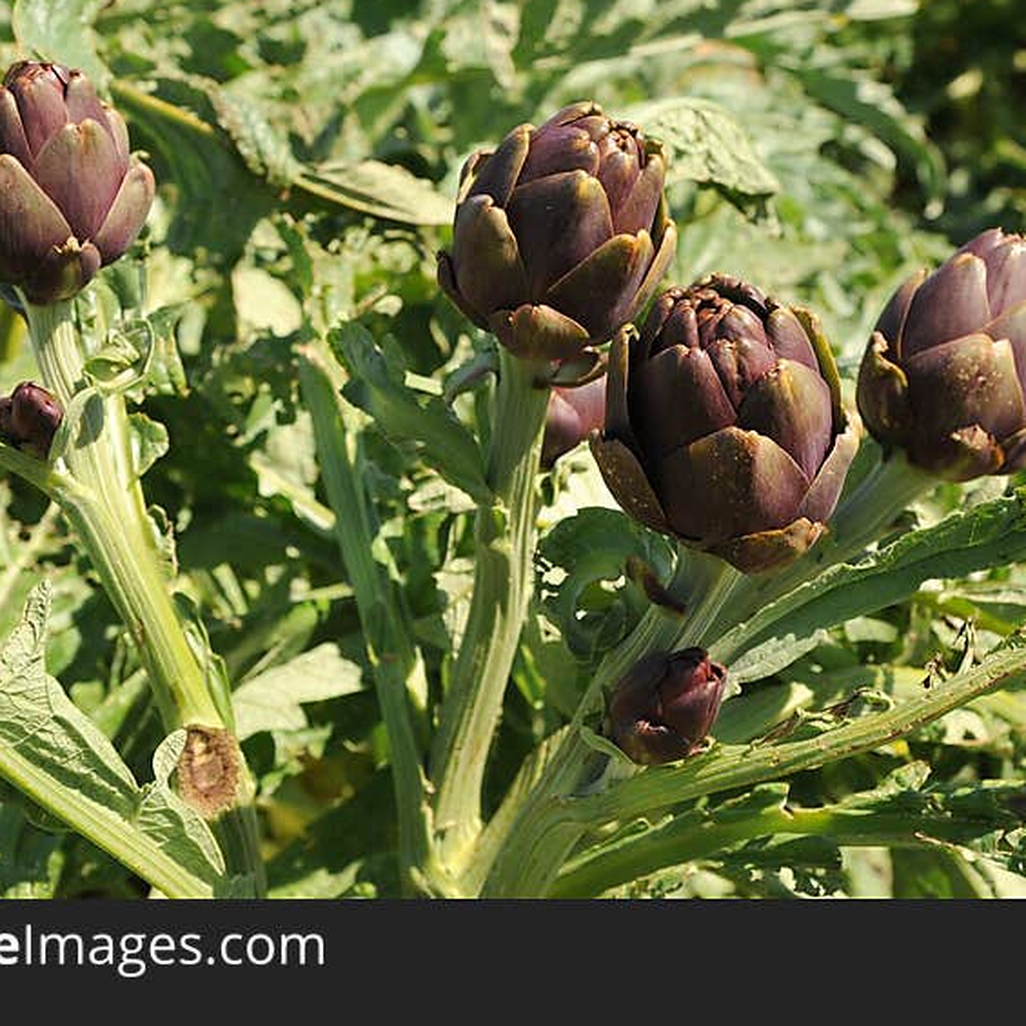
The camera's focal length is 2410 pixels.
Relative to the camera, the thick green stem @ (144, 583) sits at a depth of 34.6 in.
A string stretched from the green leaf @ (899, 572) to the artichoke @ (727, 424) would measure 5.3 in.
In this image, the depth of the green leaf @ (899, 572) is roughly 33.2 in.
